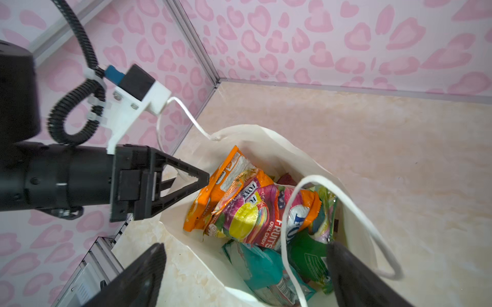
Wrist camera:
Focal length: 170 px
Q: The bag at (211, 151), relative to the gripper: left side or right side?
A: left
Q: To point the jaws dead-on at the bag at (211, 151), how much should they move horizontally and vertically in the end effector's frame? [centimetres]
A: In the gripper's own frame, pointing the fingers straight at the bag at (211, 151) calls for a shift of 5.0 centimetres left and 3.0 centimetres down.
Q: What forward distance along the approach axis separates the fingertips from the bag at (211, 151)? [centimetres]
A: Roughly 18.2 centimetres.
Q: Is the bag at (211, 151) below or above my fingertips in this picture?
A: In the picture, the bag at (211, 151) is above the fingertips.
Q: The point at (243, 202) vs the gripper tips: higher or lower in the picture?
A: The point at (243, 202) is higher in the picture.
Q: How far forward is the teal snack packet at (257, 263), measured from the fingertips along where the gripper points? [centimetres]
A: Roughly 9.3 centimetres ahead of the tips.
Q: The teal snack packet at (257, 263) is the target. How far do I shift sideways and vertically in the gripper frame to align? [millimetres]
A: The gripper should go 20 millimetres right and 156 millimetres down.
